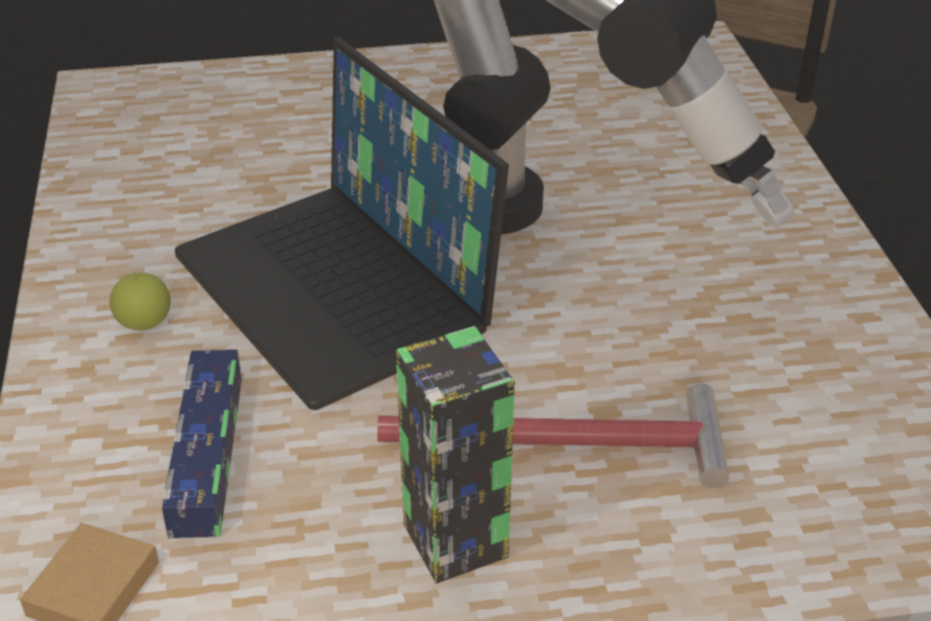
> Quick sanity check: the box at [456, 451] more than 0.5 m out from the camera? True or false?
true
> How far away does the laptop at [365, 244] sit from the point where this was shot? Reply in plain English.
It's roughly 1.40 m from the lens.
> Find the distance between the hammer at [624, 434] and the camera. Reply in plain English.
The hammer at [624, 434] sits about 1.16 m away.
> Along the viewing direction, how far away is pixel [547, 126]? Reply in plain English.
Looks like 1.62 m.
